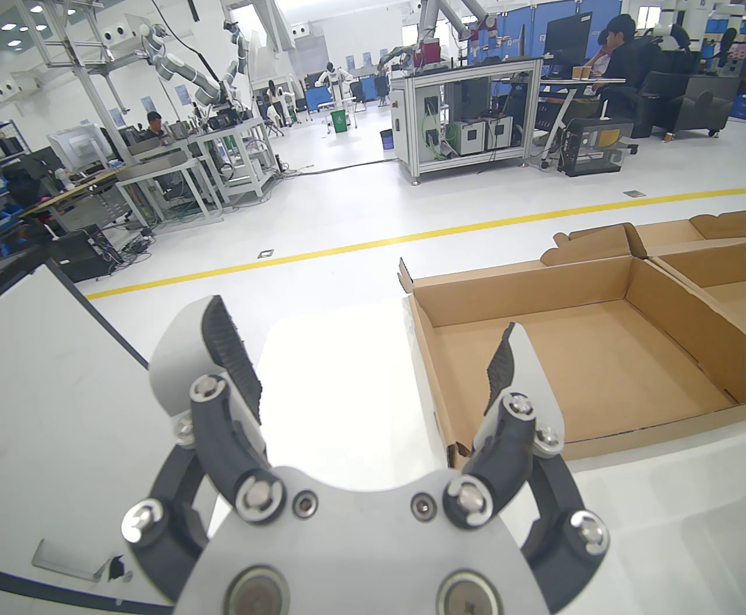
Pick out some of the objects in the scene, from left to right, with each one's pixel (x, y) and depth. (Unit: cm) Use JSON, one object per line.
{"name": "black computer tower", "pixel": [83, 254], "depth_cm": 242.6}
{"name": "black monitor", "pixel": [130, 134], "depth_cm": 341.9}
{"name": "metal frame workbench", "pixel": [165, 225], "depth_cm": 336.9}
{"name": "metal frame workbench", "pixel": [245, 180], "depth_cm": 351.8}
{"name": "blue partition panel", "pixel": [315, 96], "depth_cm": 581.8}
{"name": "green trash bin", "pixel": [338, 117], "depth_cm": 577.0}
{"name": "blue partition panel", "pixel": [369, 91], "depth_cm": 592.8}
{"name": "blue trash bin", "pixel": [387, 135], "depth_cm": 423.0}
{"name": "blue partition panel", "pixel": [512, 24], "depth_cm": 248.4}
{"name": "metal frame workbench", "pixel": [532, 67], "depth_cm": 233.8}
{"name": "black monitor", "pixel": [566, 39], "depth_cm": 212.8}
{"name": "open cardboard box", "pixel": [630, 355], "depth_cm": 31.7}

